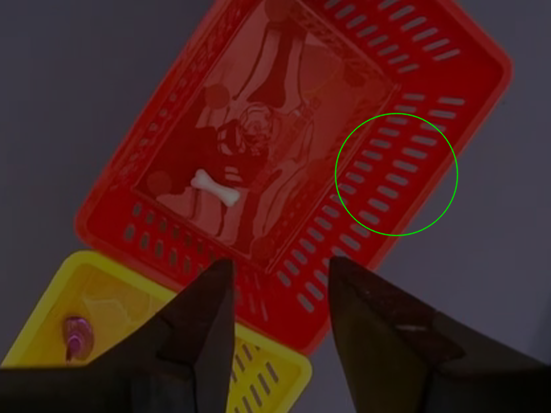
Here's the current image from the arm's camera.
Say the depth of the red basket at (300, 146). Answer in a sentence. Its depth is about 22.2 cm.
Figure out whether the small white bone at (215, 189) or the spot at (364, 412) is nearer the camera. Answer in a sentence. I'd say the spot at (364, 412).
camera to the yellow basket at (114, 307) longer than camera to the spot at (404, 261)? No
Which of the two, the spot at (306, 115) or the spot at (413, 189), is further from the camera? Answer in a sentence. The spot at (306, 115) is farther.
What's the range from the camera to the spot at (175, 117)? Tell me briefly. Roughly 20.1 cm.
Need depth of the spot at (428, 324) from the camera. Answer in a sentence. Its depth is about 7.2 cm.
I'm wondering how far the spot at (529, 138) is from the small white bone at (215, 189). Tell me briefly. roughly 18.8 cm
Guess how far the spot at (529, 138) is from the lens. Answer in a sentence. It's about 26.4 cm away.
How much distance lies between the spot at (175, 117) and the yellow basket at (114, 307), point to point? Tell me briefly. Close to 10.1 cm.
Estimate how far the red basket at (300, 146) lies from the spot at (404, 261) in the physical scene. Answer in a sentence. The distance is about 9.6 cm.
